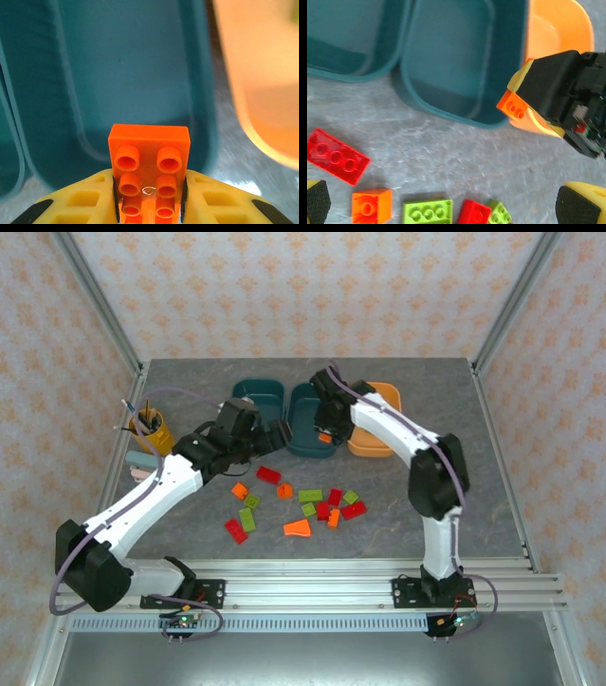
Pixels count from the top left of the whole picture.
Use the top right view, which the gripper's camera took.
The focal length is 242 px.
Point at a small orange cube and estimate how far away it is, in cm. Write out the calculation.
Pixel: (372, 207)
Edge pixels: (352, 208), (391, 208)
Size in the image = 391 - 352 = 39 px
Real size ≈ 4.2 cm
Depth = focal length × real size / size in the image = 242 × 4.2 / 39 = 26.1 cm
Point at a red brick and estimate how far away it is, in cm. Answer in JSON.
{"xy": [333, 156], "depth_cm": 24.0}
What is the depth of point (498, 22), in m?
0.390
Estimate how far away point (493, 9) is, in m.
0.397
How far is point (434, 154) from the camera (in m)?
0.319
